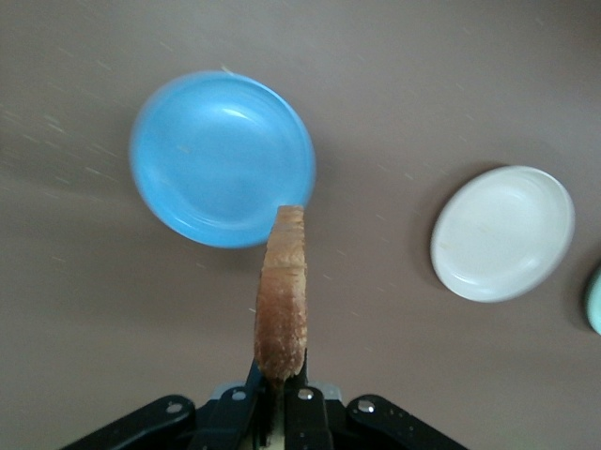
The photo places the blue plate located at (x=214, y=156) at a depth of 42.3 centimeters.
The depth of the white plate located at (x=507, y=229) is 50.8 centimeters.
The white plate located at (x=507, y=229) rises 2.0 centimeters from the work surface.
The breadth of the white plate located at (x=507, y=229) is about 19.9 centimeters.
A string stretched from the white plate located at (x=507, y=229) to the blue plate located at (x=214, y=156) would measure 40.8 centimeters.
